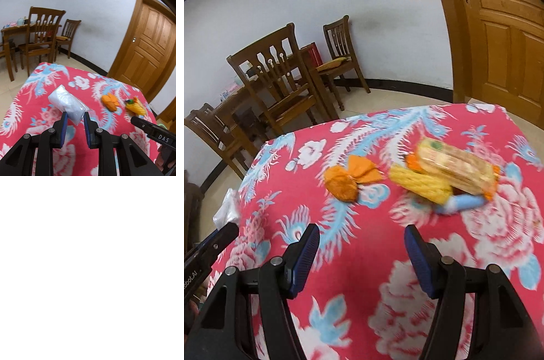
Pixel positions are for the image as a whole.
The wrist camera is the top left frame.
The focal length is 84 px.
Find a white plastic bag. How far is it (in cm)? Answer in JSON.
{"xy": [66, 103], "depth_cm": 12.4}
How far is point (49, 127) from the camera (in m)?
0.16
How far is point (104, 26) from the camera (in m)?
1.07
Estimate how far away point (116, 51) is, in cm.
116.4
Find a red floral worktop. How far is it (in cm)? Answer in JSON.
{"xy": [40, 108], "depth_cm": 18.4}
